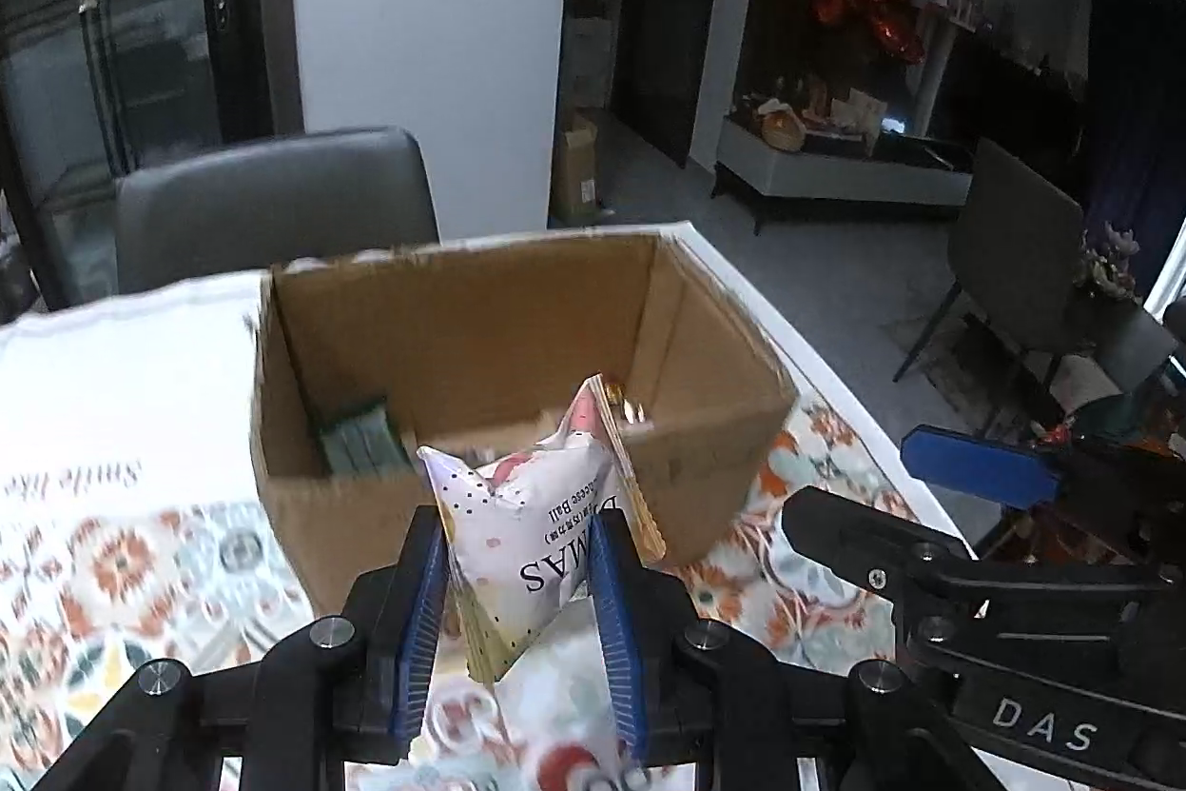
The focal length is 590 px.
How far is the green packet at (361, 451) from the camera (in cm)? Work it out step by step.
Real span ≈ 4.3 cm
Endpoints: (330, 467), (395, 436)
Span in pixels = √((395 - 330)² + (467 - 436)²) = 72 px
Depth = focal length × real span / span in pixels = 590 × 4.3 / 72 = 35.2 cm
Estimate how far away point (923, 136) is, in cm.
239.8
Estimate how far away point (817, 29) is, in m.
1.965
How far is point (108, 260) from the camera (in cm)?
129.3
